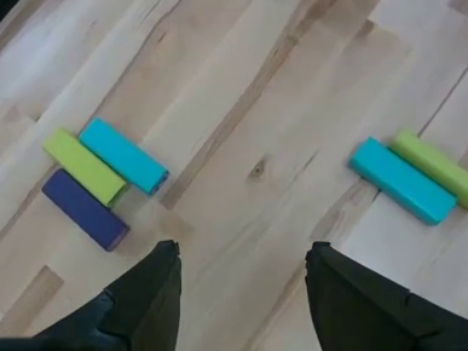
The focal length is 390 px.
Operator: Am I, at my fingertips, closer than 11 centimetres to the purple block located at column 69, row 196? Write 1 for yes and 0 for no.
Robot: 0
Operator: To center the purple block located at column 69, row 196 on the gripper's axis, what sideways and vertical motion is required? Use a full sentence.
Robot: To center the purple block located at column 69, row 196 on the tool axis, the gripper moves 12.2 centimetres left and 5.5 centimetres down.
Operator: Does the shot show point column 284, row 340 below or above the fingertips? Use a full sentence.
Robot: Point column 284, row 340 appears below the fingertips in the shot.
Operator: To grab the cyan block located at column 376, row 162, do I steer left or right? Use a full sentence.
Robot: To reach the cyan block located at column 376, row 162, the hand has to go right.
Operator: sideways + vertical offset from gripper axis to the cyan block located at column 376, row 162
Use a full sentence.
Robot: Aligning the claw with the cyan block located at column 376, row 162 in the end effector's frame takes 11.1 centimetres right and 2.3 centimetres down.
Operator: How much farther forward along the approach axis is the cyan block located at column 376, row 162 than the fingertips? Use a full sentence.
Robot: The gripper's remaining advance to be level with the cyan block located at column 376, row 162 is 17.8 centimetres.
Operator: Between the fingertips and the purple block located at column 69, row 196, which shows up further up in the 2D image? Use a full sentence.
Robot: The purple block located at column 69, row 196 is further up in the 2D image.
